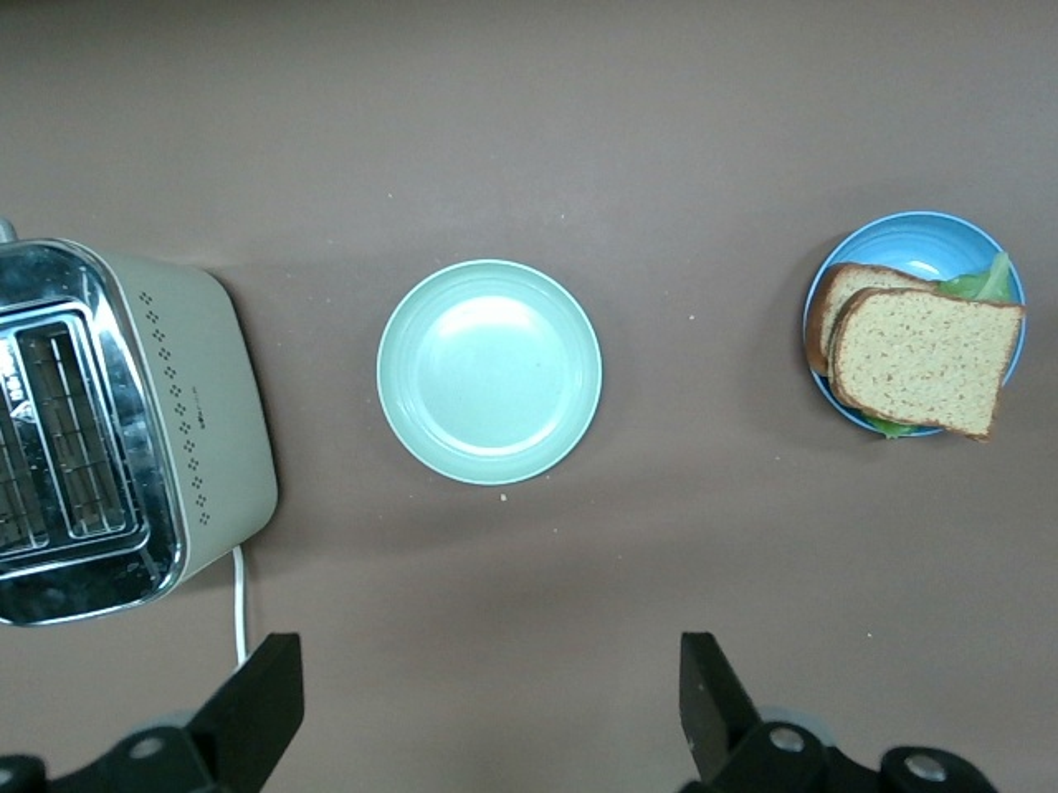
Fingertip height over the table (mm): 431
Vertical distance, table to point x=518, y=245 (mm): 0
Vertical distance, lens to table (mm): 588
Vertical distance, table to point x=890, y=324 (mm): 67
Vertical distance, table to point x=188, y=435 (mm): 145
